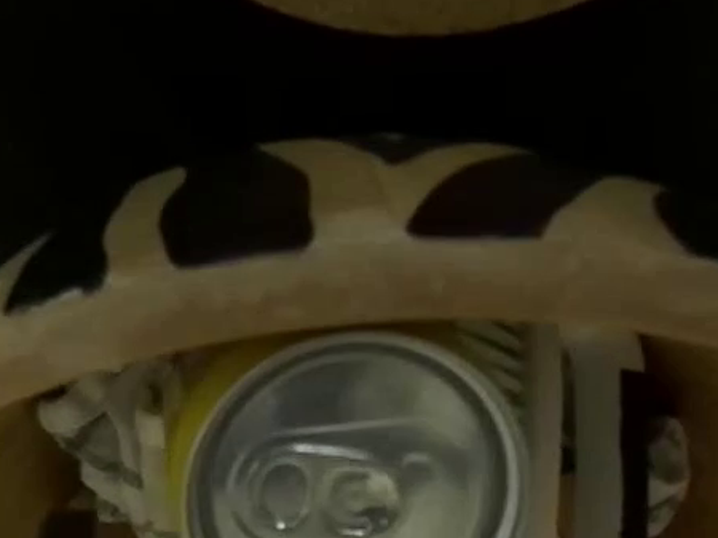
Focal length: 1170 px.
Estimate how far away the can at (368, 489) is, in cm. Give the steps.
True size ≈ 5.5 cm
Edge pixels: (178, 502), (526, 479)
Apparent size = √((526 − 178)² + (502 − 479)²) = 349 px
Distance from the camera = focal length × true size / apparent size = 1170 × 5.5 / 349 = 18.4 cm
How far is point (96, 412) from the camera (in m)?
0.324
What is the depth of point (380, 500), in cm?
18.2
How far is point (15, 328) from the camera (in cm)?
16.6
